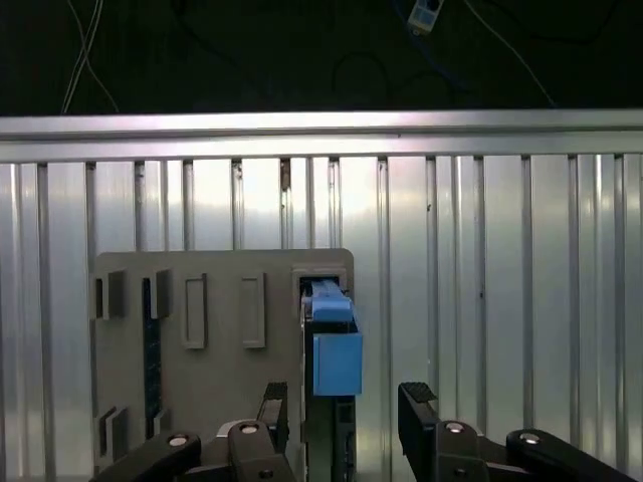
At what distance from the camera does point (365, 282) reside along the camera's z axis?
0.327 metres

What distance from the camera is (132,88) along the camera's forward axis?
1.141 m

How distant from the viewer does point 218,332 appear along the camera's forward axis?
31.6cm

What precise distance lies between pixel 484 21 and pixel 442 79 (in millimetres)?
210

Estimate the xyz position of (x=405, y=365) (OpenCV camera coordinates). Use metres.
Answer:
(0.071, 0.098, 0.327)

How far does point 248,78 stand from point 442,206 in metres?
0.972

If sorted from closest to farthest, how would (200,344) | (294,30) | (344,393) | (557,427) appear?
(344,393) → (200,344) → (557,427) → (294,30)

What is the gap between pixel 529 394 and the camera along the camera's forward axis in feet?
1.081

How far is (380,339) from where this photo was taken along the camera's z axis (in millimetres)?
327

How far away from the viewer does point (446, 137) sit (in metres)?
0.326

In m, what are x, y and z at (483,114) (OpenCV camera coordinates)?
(0.135, -0.107, 0.324)

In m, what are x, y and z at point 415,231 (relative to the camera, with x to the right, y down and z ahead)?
(0.079, -0.011, 0.327)

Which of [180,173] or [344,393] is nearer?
[344,393]

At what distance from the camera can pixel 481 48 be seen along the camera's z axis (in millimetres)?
1143

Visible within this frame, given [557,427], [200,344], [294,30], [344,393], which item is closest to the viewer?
[344,393]

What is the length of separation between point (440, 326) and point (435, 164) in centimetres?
13.4

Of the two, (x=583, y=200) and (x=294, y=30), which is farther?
(x=294, y=30)

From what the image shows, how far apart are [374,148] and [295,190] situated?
73mm

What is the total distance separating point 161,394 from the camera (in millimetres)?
317

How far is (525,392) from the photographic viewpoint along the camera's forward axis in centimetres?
33.0

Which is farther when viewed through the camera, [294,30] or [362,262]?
[294,30]

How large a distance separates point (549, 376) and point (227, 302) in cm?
27.1

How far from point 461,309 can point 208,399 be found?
217 millimetres
